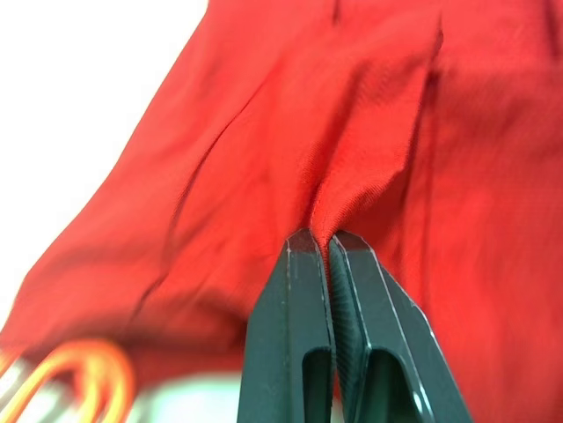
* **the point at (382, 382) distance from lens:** 5.9 cm.
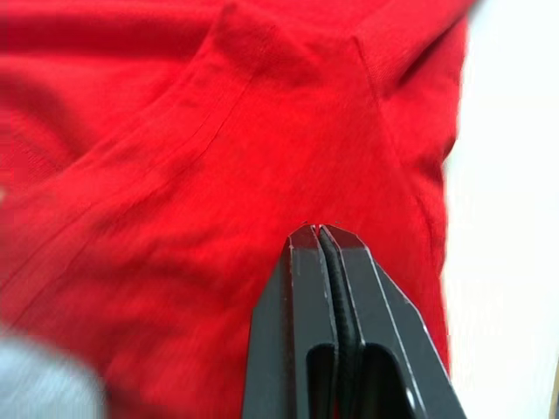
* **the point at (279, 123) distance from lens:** 11.7 cm.
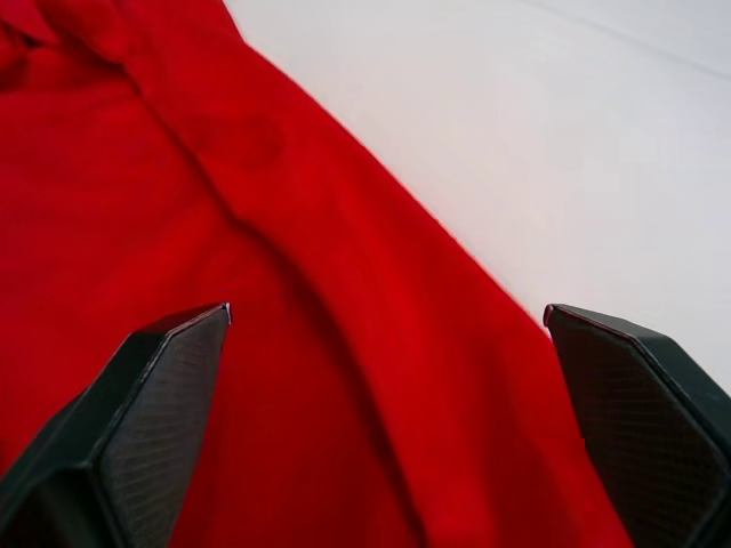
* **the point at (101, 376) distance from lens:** 6.6 cm.
